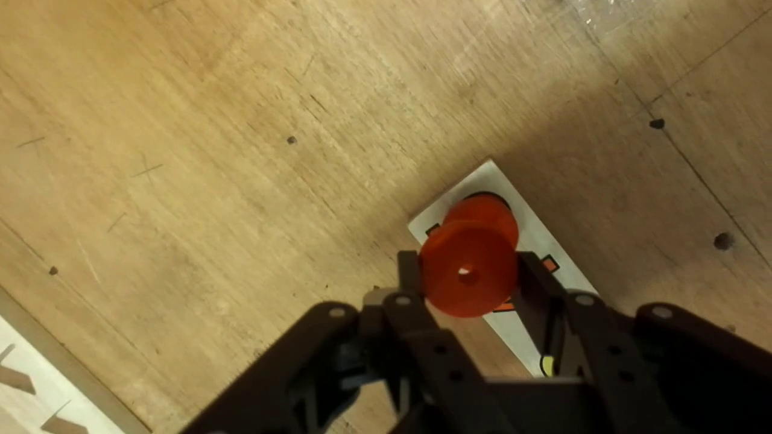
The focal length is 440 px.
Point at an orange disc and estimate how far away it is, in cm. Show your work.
Location: (464, 245)
Edge pixels: (419, 255), (516, 255)
Span in pixels = 516 - 419 = 97 px
Actual span ≈ 3.5 cm
Distance = focal length × actual span / span in pixels = 440 × 3.5 / 97 = 15.9 cm
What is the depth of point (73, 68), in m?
0.234
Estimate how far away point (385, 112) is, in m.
0.223
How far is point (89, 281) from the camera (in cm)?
26.6
